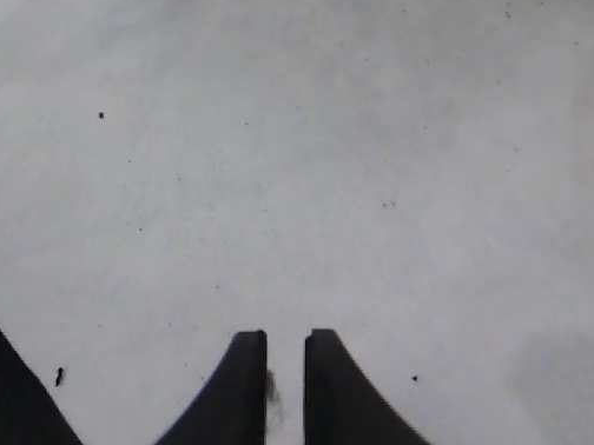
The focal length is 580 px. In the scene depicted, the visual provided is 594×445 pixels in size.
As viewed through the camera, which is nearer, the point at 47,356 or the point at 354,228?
the point at 354,228

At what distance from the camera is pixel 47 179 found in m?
0.318

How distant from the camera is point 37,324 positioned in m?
0.288

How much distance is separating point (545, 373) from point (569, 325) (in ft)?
0.061

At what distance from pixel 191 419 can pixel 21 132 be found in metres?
0.306

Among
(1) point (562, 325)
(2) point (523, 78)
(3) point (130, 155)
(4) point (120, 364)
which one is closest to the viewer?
(1) point (562, 325)

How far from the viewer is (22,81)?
0.352 meters

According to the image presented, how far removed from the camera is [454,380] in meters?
0.208

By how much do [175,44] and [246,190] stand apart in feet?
0.345

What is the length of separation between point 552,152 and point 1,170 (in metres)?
0.292

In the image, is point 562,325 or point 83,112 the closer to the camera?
point 562,325

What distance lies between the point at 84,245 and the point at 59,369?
0.061 m

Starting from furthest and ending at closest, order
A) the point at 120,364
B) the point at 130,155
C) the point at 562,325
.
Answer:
1. the point at 130,155
2. the point at 120,364
3. the point at 562,325

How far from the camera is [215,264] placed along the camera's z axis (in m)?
0.260

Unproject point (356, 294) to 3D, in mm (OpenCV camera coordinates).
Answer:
(24, 29, 231)

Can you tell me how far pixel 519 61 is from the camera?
0.773 ft

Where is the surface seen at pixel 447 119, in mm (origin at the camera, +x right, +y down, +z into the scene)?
(62, -43, 240)

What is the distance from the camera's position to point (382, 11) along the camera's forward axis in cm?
26.9

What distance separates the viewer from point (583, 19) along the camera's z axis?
9.10 inches

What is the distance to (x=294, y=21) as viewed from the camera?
28.7cm

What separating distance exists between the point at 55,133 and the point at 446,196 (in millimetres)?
223

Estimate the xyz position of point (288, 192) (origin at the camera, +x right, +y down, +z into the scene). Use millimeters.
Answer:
(-4, -14, 257)

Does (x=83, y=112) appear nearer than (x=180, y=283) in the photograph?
No
